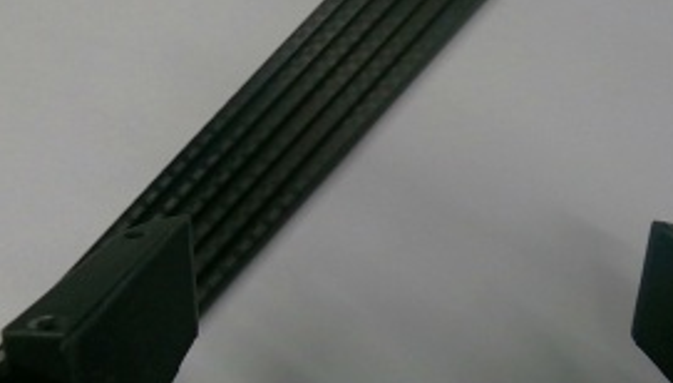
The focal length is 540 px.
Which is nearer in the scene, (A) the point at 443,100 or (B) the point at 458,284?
(B) the point at 458,284

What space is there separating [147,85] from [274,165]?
0.047m

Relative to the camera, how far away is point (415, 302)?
0.119 meters

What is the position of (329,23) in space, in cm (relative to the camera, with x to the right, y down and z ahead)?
(-0.2, -4.7, 15.1)

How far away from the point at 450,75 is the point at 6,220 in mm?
120

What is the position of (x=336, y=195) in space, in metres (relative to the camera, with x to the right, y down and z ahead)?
(0.000, 0.001, 0.132)

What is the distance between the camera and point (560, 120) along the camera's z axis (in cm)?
13.3

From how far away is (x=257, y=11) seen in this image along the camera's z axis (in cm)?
16.0

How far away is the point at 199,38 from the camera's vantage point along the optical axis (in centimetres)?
15.8

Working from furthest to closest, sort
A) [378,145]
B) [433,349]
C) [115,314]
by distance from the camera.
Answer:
[378,145] → [433,349] → [115,314]

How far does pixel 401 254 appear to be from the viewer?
124mm

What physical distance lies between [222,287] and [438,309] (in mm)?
50

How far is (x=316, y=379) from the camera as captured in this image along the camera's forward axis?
11.5 centimetres

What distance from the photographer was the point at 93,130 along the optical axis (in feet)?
0.487

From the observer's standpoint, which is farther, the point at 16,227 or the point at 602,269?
the point at 16,227

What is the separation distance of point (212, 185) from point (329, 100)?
3.7cm

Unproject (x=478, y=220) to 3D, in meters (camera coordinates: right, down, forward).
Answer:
(0.033, 0.007, 0.125)

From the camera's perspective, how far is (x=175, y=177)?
0.452 feet

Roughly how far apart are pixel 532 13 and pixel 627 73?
30mm

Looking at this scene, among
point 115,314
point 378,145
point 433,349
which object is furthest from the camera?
point 378,145

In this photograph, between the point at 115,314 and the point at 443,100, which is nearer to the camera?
the point at 115,314

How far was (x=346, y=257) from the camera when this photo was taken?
0.125m
